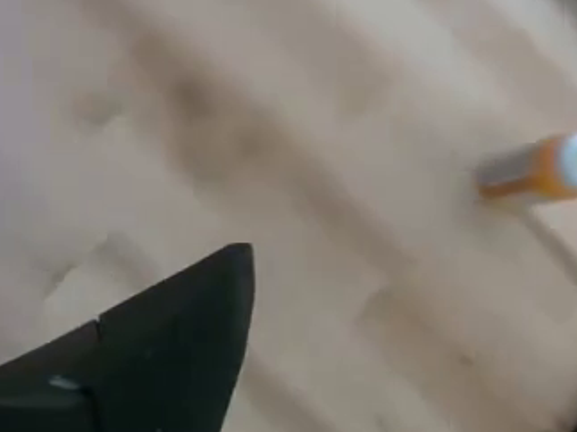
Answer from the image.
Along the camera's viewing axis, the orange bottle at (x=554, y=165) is 10.3 in out.
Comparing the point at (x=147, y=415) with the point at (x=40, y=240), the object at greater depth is the point at (x=40, y=240).
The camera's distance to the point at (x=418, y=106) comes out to 13.8 in.
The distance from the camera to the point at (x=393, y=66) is 13.8 in.
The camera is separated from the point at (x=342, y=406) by 13.1 in.
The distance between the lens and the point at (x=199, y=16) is 13.5 in.
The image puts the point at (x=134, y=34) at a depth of 13.3 in.
